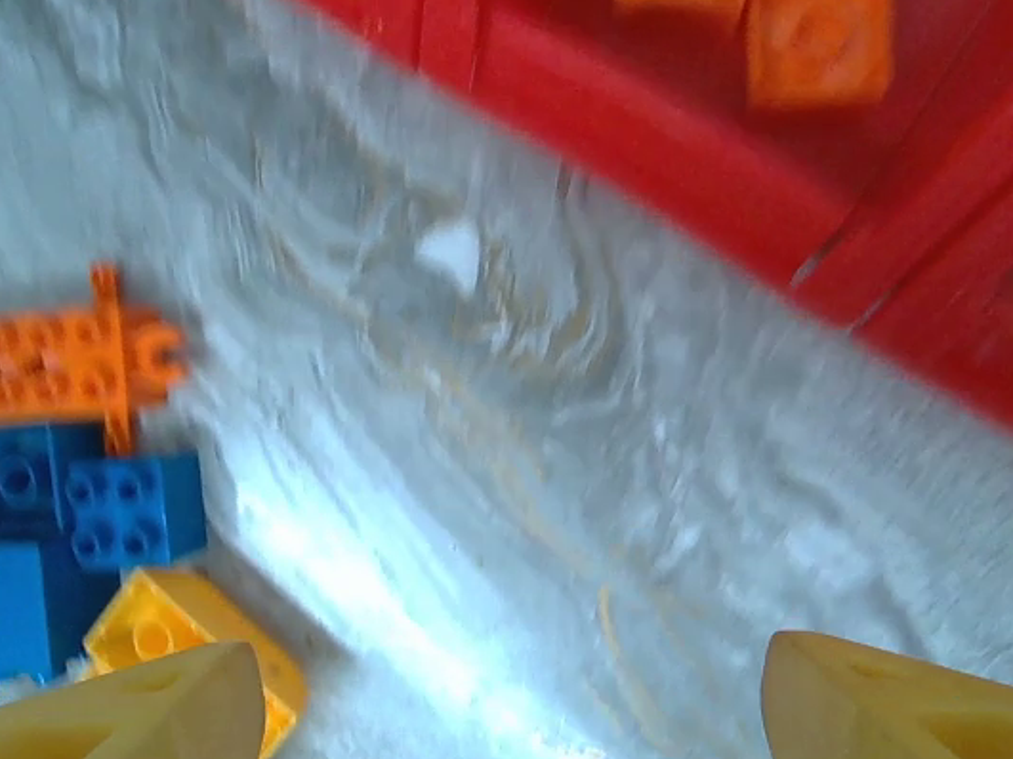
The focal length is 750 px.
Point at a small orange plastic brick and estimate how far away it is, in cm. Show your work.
Position in the image: (821, 10)
Opposite edges: (748, 31), (891, 31)
Span in pixels = 891 − 748 = 143 px
Real span ≈ 3.3 cm
Depth = focal length × real span / span in pixels = 750 × 3.3 / 143 = 17.3 cm
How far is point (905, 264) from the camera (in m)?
0.15
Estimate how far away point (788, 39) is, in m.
0.18
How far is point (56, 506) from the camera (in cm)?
21.9
